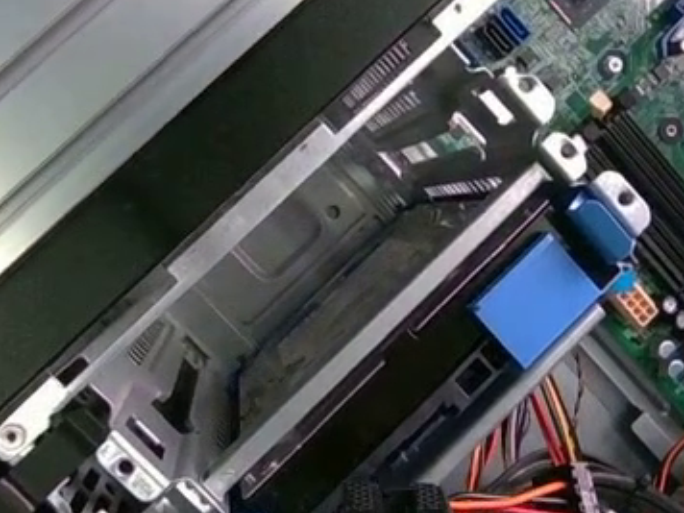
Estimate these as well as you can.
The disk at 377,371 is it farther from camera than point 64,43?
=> Nope.
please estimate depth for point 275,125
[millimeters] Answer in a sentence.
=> Point 275,125 has a depth from the camera of 152mm.
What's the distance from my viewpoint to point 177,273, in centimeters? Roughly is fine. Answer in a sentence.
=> In camera coordinates, point 177,273 has a depth of 16cm.
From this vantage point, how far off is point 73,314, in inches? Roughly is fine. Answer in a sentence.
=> Point 73,314 sits 6in from the camera.
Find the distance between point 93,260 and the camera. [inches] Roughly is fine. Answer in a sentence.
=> The estimated depth of point 93,260 from the camera is 6in.
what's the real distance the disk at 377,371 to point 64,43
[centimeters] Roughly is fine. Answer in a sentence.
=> Measured in 3D, the distance from the disk at 377,371 to point 64,43 is 22cm.
